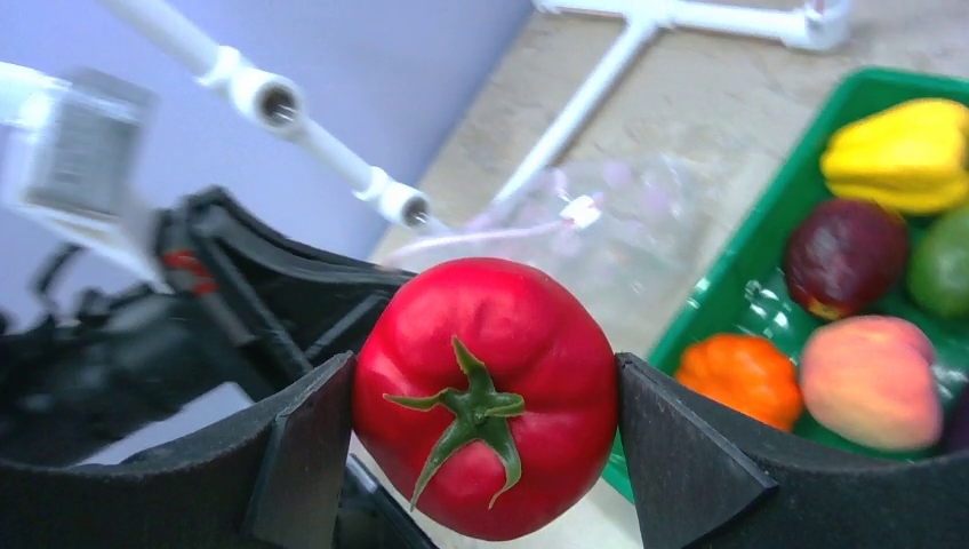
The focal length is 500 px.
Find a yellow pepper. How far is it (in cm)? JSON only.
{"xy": [896, 154], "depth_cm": 33.6}
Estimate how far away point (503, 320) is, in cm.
11.7
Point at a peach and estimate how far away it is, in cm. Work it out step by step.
Pixel: (870, 394)
Edges: (864, 317), (876, 447)
Size in pixels = sqrt((876 - 864)^2 + (447 - 317)^2) = 131 px
Real size ≈ 7.8 cm
Depth = focal length * real size / size in pixels = 500 * 7.8 / 131 = 29.8 cm
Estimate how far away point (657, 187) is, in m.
0.500
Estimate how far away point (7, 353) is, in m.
0.188
